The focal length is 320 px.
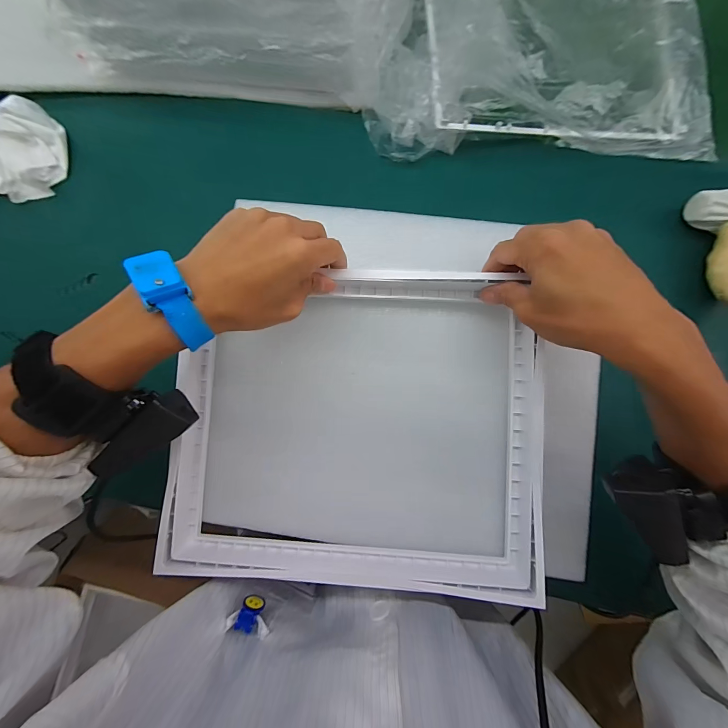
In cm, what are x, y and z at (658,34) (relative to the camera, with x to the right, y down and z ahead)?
(28.4, -31.8, 31.1)

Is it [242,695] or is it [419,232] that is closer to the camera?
[242,695]

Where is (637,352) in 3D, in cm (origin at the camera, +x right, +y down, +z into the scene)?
(15.8, -0.7, 18.6)

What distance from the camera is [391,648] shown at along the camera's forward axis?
0.24m

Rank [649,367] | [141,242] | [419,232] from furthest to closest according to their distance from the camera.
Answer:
[141,242] → [419,232] → [649,367]

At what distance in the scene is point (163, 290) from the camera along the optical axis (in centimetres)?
19.3

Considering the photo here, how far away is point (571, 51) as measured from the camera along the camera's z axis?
30.2cm

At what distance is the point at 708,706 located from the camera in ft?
0.58

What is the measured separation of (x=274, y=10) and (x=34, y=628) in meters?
0.48

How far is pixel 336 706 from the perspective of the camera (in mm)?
199

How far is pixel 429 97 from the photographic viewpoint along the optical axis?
31.1 centimetres

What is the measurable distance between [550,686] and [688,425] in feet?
0.71

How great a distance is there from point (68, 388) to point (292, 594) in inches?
10.18

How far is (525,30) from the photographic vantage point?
0.29m

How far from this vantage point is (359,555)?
0.962ft

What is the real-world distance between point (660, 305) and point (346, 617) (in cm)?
34.5

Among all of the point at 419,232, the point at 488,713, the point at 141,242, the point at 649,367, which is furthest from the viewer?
the point at 141,242

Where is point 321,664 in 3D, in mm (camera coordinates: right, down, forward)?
(-30, 211, 226)

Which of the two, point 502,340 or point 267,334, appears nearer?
point 502,340

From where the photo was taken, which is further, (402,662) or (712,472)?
(402,662)

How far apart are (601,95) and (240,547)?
1.799 ft

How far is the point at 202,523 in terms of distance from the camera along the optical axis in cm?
30.9
